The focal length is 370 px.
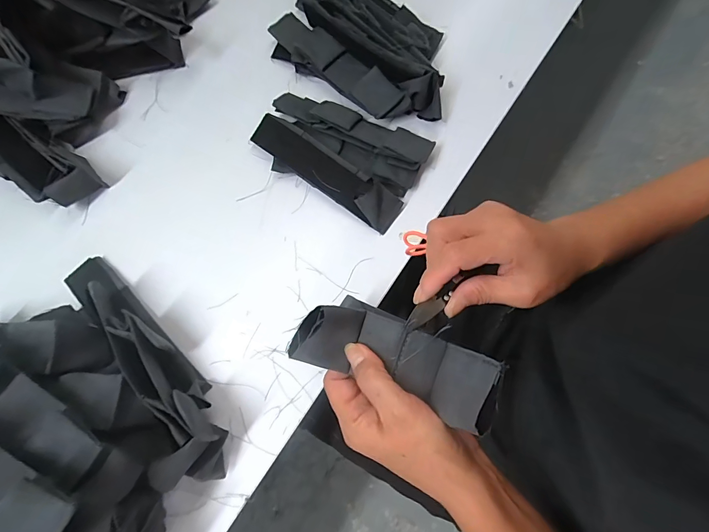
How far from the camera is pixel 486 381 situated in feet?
0.660

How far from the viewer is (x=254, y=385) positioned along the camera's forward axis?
0.393 m

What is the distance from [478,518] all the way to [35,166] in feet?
1.798

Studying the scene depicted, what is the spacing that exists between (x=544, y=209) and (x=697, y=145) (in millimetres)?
654

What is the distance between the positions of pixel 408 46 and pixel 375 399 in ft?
1.305

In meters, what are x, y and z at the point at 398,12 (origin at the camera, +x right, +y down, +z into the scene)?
(0.055, -0.318, 0.465)

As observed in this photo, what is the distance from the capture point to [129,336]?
34.6 centimetres

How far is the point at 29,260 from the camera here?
1.401 ft

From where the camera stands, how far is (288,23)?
0.487 metres

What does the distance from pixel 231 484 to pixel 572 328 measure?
1.140ft

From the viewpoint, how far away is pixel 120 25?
17.03 inches

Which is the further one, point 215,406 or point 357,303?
point 215,406

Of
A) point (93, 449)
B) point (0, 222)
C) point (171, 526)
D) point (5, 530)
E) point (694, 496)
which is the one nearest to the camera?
point (694, 496)

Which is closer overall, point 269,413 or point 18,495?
point 18,495

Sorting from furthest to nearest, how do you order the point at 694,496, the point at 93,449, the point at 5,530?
the point at 93,449 → the point at 5,530 → the point at 694,496

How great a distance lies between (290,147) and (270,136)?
0.100 ft

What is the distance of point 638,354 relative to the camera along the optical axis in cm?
17.8

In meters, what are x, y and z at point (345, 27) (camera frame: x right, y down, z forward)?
(-0.011, -0.289, 0.447)

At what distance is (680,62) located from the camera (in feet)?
4.460

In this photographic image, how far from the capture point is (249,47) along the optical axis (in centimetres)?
50.8

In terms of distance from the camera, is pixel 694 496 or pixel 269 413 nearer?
pixel 694 496

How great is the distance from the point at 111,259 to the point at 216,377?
0.606 feet

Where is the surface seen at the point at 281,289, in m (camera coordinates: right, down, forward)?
(-0.083, 0.027, 0.419)
